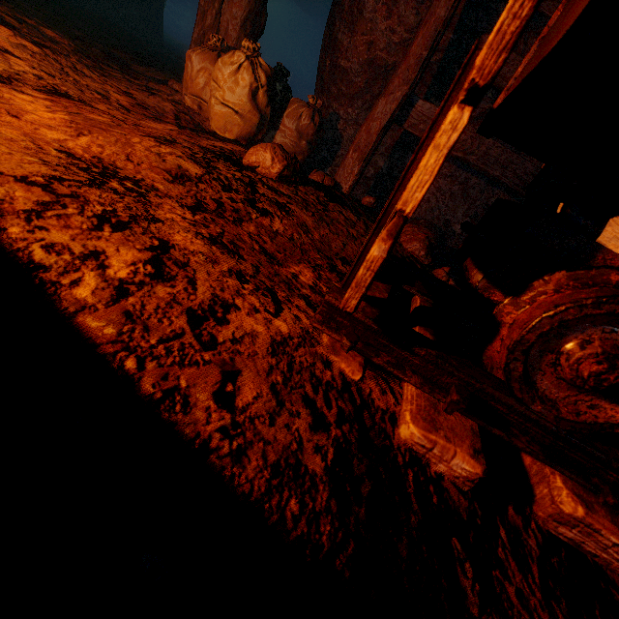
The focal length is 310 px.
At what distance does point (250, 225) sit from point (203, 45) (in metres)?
2.40

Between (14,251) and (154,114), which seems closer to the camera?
(14,251)

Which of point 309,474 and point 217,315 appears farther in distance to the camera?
point 217,315

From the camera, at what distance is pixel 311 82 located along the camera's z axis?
25.7 metres

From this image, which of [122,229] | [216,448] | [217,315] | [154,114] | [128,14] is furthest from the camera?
[128,14]

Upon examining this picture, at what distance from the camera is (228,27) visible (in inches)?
114

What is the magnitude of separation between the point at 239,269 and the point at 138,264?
0.33 m

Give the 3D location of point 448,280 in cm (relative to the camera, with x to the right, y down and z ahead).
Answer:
(98, -21, 218)

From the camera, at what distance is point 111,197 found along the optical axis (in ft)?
3.02

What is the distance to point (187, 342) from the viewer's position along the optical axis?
0.57 metres

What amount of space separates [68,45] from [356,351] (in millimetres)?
3669

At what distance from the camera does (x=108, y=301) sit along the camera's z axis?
0.57 meters

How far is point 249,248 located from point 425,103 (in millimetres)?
2372

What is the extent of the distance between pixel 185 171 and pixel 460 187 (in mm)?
2849

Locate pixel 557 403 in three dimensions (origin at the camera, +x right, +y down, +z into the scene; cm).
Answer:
(63, 24, 79)

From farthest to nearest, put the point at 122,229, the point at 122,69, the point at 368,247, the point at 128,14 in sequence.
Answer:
the point at 128,14 > the point at 122,69 > the point at 368,247 > the point at 122,229

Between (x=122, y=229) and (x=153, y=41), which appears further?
(x=153, y=41)

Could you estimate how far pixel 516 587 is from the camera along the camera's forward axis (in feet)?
1.98

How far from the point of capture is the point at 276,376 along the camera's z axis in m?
0.63

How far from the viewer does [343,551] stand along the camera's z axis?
0.44 metres

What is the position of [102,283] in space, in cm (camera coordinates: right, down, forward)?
(-38, -5, 57)

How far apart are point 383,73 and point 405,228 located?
6.54 ft

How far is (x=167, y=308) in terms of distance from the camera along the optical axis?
2.05 ft
